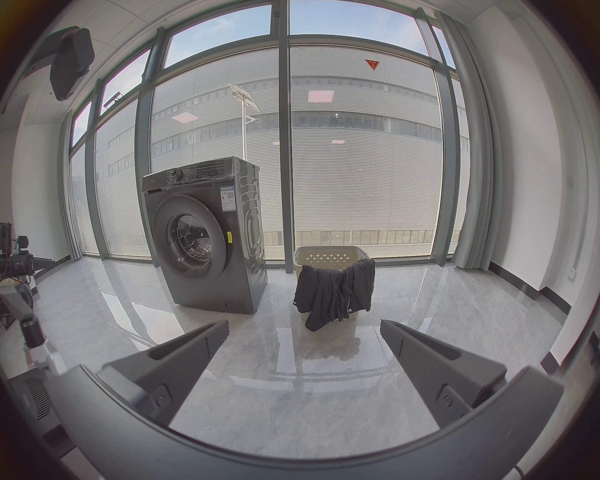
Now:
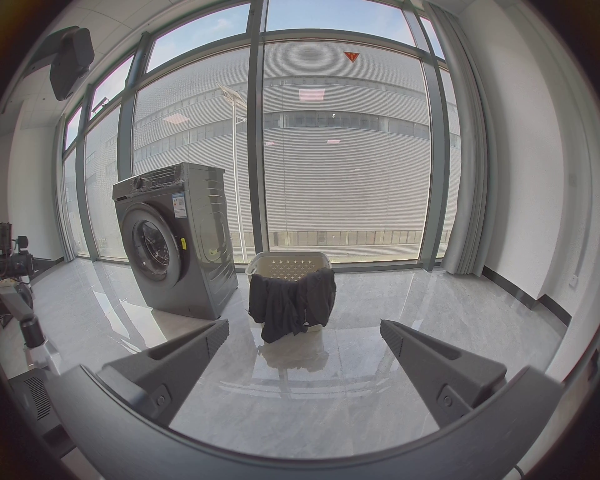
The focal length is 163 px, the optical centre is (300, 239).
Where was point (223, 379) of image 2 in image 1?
[275, 370]
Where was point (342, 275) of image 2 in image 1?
hidden
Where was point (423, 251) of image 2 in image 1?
[435, 248]
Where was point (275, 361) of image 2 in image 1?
[322, 347]
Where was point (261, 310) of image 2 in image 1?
[311, 298]
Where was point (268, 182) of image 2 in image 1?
[296, 181]
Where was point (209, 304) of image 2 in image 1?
[250, 298]
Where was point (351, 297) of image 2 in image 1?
[377, 288]
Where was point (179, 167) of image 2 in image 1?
[230, 161]
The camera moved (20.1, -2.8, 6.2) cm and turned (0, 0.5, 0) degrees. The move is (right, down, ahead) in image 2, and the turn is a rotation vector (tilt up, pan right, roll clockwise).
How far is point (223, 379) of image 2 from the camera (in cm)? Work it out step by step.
Match in image 1: (275, 370)
Lens distortion: too large to triangulate
Depth by eye ≈ 49.0 cm
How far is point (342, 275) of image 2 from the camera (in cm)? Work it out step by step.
Match in image 1: hidden, so can't triangulate
Depth by eye ≈ 127.5 cm
